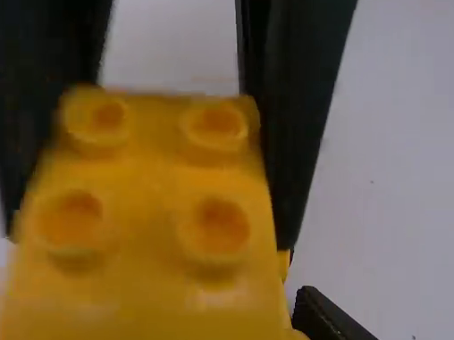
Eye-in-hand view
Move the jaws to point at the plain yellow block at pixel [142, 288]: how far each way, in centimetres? 0.5 centimetres to the left; 4.4 centimetres up.
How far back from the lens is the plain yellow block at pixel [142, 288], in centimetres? About 4.1 centimetres.
